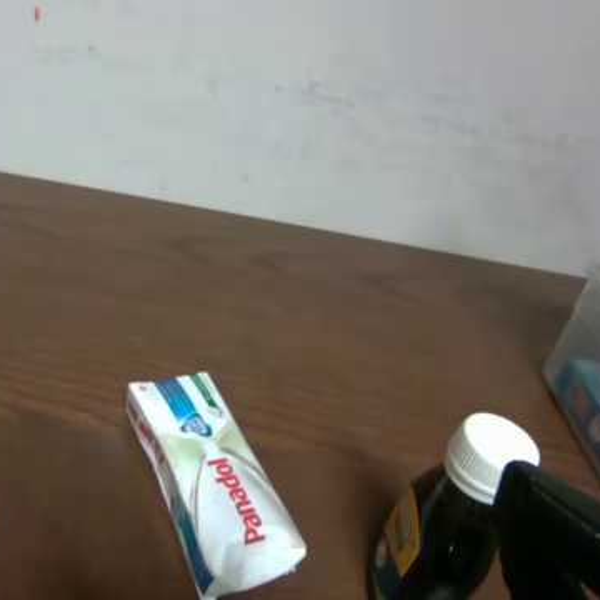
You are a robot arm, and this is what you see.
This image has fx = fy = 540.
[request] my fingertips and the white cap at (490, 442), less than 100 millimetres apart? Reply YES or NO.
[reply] NO
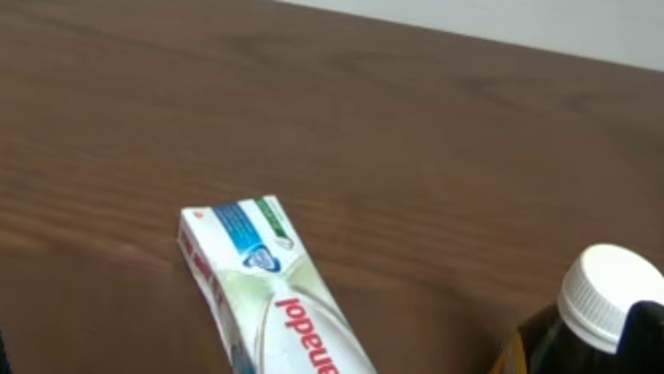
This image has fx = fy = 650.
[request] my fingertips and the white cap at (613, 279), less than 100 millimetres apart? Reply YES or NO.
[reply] NO
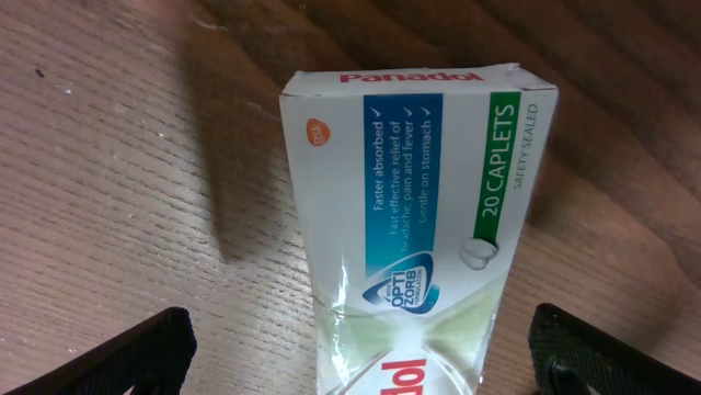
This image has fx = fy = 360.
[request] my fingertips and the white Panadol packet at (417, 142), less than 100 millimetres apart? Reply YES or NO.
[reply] YES
